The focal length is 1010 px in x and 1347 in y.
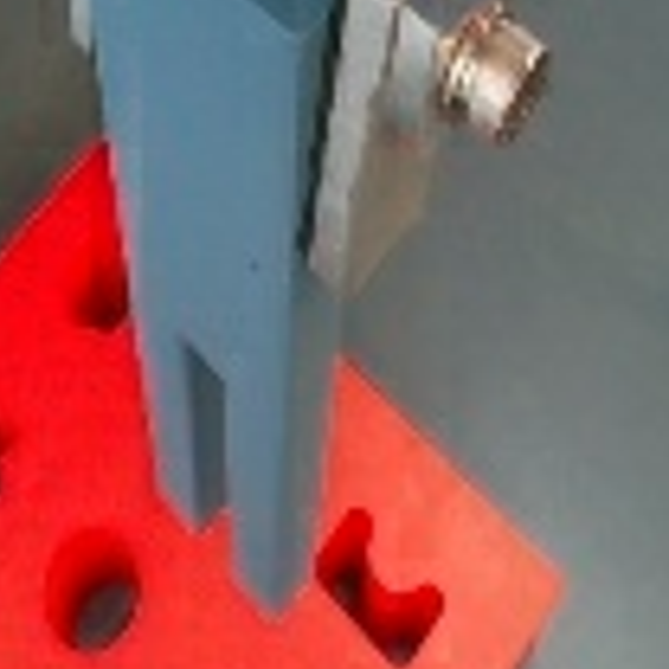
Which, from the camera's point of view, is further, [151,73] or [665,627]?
[665,627]

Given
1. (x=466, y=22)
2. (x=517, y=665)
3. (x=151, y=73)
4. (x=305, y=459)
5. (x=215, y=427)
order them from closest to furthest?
1. (x=466, y=22)
2. (x=151, y=73)
3. (x=305, y=459)
4. (x=215, y=427)
5. (x=517, y=665)

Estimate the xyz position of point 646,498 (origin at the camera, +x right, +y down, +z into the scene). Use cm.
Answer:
(12.1, 4.9, 42.4)

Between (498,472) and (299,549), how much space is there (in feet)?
0.720

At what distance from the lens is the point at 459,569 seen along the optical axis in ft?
1.182

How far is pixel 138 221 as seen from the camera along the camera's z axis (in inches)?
6.63

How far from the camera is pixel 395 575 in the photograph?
1.178 ft

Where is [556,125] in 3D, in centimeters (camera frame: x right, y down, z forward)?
(10.1, -7.3, 48.7)

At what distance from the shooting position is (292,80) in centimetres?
11.8

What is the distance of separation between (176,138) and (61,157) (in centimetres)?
33.8

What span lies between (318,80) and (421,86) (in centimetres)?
1.5

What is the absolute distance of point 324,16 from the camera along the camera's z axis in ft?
0.380

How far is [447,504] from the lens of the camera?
1.209 ft

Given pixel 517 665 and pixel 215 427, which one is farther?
pixel 517 665

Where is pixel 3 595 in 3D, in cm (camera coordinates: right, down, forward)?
(-11.9, 7.1, 35.2)

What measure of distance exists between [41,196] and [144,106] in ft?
1.090

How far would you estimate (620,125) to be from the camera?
487 millimetres

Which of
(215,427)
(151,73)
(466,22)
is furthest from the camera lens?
(215,427)

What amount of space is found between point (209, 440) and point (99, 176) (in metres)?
0.222

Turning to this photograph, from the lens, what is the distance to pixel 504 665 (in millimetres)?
350

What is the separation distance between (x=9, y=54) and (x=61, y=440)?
14.8 cm

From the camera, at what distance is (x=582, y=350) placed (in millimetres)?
446
